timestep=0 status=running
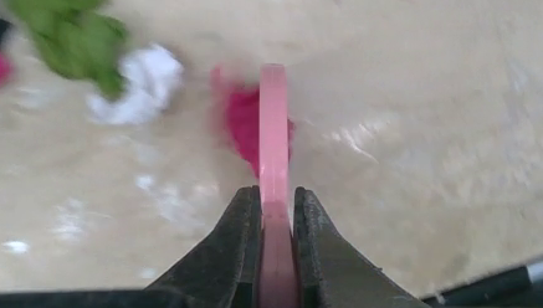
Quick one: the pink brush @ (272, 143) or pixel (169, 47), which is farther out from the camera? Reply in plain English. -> Of pixel (169, 47) and the pink brush @ (272, 143), the more distant from the viewpoint is pixel (169, 47).
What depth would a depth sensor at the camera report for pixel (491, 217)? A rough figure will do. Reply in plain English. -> Looking through the camera, pixel (491, 217) is about 34 cm away.
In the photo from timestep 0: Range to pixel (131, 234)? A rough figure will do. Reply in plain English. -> The distance between the camera and pixel (131, 234) comes out to 30 cm.
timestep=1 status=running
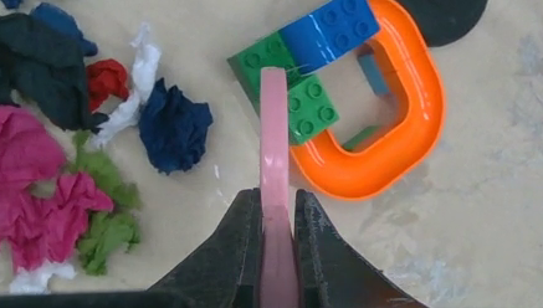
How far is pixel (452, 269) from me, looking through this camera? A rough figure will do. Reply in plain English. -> The estimated depth of pixel (452, 269) from the camera is 44 cm.
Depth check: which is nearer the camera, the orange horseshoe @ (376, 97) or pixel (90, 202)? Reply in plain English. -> Checking the orange horseshoe @ (376, 97) against pixel (90, 202), the one with less depth is pixel (90, 202).
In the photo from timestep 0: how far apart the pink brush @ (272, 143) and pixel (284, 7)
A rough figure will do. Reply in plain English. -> The distance of the pink brush @ (272, 143) from pixel (284, 7) is about 15 cm.
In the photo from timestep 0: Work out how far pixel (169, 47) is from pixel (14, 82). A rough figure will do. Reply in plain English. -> Pixel (169, 47) and pixel (14, 82) sit about 8 cm from each other.
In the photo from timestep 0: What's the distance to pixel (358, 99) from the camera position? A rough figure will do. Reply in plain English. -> From the look of it, pixel (358, 99) is 31 cm from the camera.
